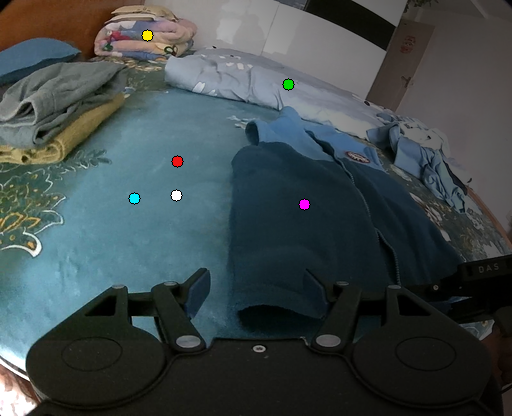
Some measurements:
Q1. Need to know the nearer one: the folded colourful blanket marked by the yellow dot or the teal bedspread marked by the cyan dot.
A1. the teal bedspread

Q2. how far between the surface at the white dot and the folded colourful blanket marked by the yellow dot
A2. roughly 98.6 cm

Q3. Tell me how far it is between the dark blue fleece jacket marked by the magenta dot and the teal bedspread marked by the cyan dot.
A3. roughly 19.3 cm

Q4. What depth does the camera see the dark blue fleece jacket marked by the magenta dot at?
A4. roughly 26.9 cm

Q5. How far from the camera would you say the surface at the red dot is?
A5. roughly 32.5 cm

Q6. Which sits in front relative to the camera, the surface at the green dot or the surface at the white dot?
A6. the surface at the white dot

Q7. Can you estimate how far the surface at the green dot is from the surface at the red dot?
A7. roughly 55.2 cm

